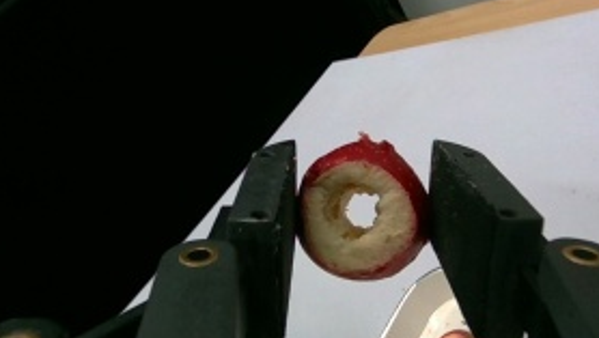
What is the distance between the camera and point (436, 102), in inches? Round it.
16
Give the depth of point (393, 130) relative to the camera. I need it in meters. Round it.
0.41
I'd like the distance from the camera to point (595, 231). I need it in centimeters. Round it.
22
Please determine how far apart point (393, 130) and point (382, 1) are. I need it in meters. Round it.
1.18
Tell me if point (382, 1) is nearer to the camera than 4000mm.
Yes.
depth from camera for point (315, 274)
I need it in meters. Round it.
0.34
